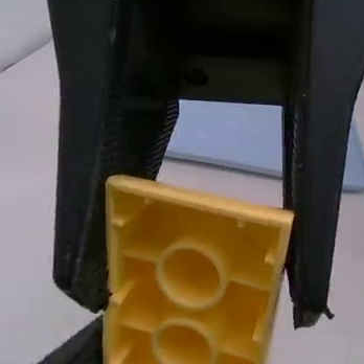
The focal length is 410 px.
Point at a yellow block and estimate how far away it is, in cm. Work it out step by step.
Location: (187, 307)
Edges: (110, 292), (273, 322)
Apparent size = √((273 - 110)² + (322 - 292)²) = 166 px
Real size ≈ 3.0 cm
Depth = focal length × real size / apparent size = 410 × 3.0 / 166 = 7.4 cm
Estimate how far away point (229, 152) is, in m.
0.555
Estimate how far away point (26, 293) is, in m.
0.328
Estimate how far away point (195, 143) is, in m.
0.558
